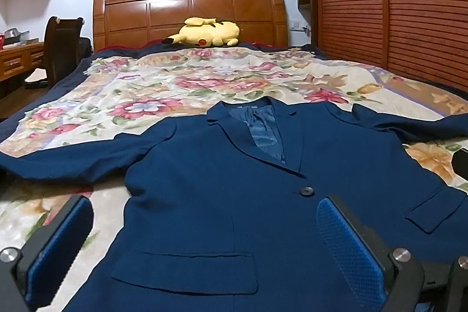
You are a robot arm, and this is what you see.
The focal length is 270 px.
Operator: Guess the length of the yellow plush toy.
[a] 0.6 m
[b] 0.4 m
Robot: b
Operator: How far would I have to move to get from the wooden headboard seen at [187, 10] to the dark blue suit jacket seen at [221, 214] in a straight line?
[a] 0.5 m
[b] 1.8 m
[c] 1.0 m
[d] 3.3 m
Robot: b
Operator: Of the two, the floral blanket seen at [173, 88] and the dark blue suit jacket, which is closest to the camera?
[a] the floral blanket
[b] the dark blue suit jacket
Robot: b
Operator: Distance of the yellow plush toy from the lens?
[a] 0.6 m
[b] 1.7 m
[c] 1.0 m
Robot: b
